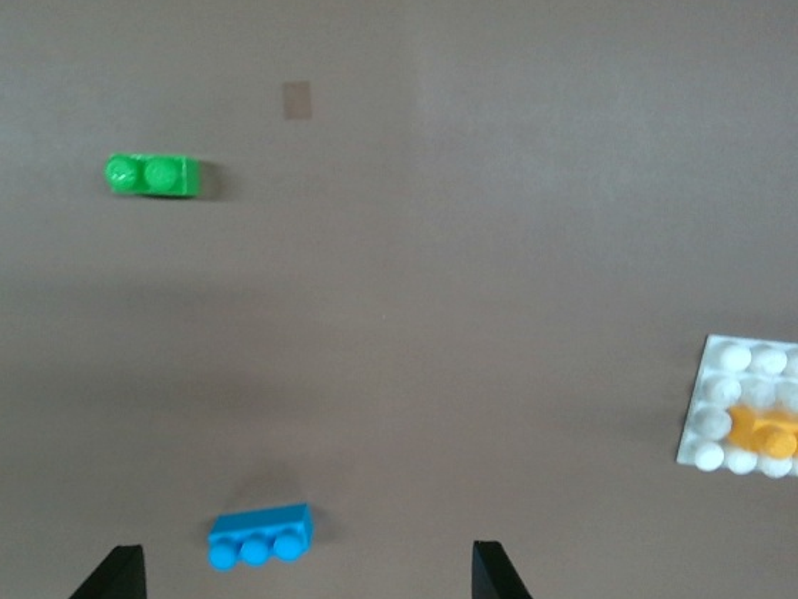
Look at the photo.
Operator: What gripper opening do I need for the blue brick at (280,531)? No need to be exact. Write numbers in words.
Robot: fifty-one millimetres
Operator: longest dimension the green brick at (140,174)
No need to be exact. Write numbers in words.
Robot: seventy-four millimetres
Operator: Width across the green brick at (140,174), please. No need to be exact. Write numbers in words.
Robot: thirty-one millimetres
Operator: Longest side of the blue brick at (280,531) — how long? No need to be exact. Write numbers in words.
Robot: ninety-seven millimetres
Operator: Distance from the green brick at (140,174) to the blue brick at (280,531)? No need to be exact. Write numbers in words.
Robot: three hundred forty millimetres
